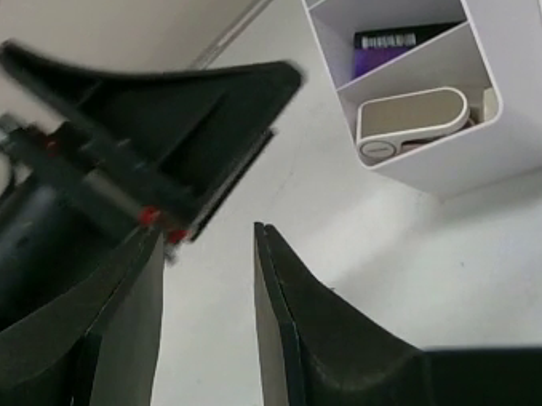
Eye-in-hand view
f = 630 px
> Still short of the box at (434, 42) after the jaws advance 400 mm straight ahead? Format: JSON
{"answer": false}
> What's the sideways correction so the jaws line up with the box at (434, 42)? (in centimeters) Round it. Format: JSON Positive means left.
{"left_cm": -11}
